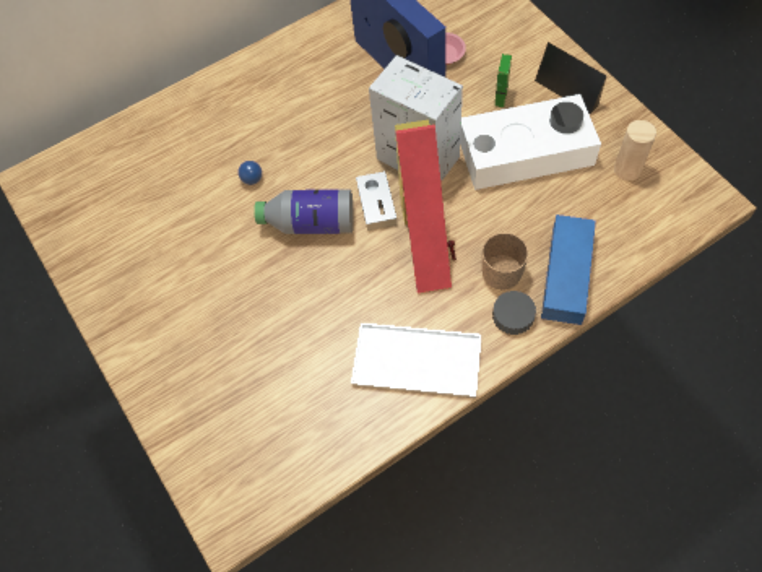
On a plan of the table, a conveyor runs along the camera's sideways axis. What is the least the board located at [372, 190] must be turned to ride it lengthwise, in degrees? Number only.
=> 79
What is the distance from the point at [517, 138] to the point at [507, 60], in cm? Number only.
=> 12
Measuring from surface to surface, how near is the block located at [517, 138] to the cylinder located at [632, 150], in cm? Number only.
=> 3
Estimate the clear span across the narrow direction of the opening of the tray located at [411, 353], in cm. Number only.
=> 8
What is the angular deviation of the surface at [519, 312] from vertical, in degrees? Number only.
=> 90
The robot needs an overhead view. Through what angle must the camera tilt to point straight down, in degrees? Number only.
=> 28
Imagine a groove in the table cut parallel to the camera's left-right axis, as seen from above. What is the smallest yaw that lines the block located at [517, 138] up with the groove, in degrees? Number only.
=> 12
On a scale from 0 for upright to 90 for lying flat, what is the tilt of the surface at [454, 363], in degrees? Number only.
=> 90
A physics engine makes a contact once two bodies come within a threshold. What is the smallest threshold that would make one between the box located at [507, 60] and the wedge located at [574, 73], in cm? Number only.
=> 4
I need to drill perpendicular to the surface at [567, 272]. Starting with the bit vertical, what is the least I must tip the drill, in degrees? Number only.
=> 0
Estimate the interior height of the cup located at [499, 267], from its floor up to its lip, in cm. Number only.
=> 5
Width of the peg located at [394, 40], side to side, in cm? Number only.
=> 5
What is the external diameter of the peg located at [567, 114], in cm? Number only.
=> 5
